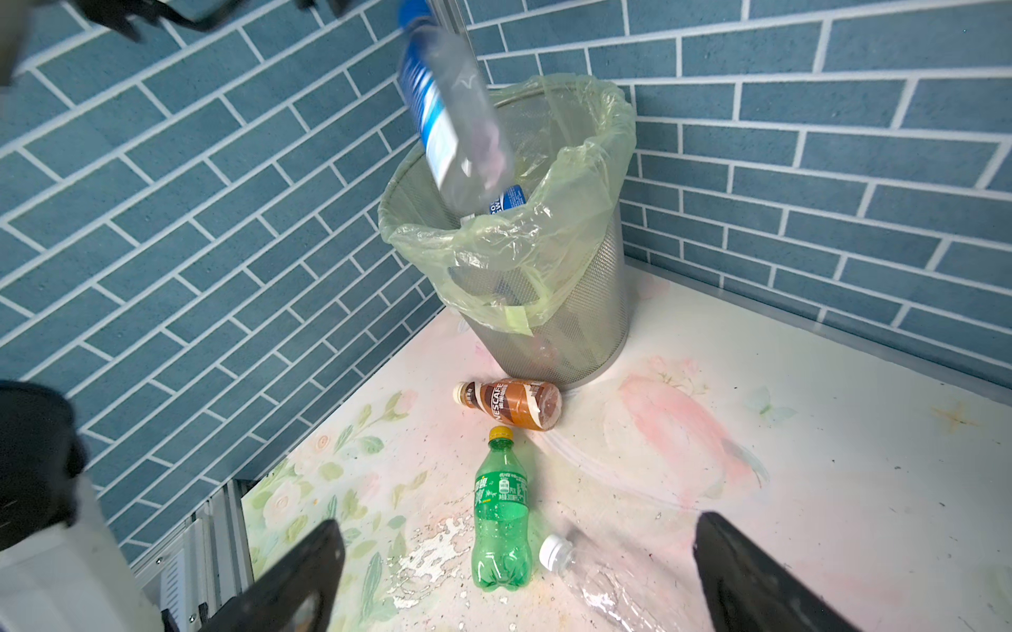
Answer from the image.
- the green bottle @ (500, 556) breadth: 2.3 inches.
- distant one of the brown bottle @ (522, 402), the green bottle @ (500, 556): The brown bottle.
